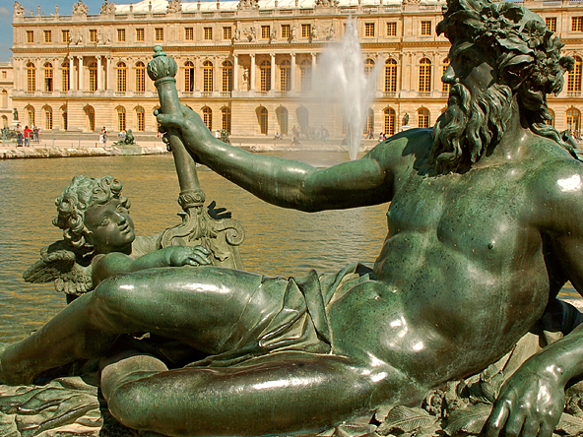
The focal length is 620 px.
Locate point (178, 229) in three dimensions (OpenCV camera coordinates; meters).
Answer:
(-0.42, 0.04, 2.34)

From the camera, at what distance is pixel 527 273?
5.67 feet

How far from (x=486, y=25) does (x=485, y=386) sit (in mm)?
986

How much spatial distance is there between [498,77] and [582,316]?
2.66 ft

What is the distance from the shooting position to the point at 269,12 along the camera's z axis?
169 feet

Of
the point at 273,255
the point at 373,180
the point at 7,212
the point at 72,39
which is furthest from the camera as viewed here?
the point at 72,39

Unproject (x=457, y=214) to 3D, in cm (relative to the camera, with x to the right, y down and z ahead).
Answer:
(47, -1, 175)

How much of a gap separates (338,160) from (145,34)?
36.2 m

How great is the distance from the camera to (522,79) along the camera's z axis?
68.0 inches

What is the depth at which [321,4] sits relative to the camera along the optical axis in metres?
50.0

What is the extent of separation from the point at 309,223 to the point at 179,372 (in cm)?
681

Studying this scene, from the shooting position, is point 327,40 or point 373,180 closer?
point 373,180

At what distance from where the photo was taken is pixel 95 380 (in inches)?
80.7

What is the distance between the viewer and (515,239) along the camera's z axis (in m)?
1.68

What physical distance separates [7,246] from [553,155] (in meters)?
6.06

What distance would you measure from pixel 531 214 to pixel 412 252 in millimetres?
340

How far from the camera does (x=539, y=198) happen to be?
1668mm

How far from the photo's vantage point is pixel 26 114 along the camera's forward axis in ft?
189

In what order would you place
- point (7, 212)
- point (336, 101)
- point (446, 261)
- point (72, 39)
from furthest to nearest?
point (72, 39) > point (336, 101) > point (7, 212) > point (446, 261)

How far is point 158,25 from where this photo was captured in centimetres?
5424

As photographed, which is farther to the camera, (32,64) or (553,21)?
(32,64)

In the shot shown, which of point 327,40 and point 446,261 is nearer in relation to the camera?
point 446,261

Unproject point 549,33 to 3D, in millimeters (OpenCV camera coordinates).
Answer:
(720, -516, 1738)
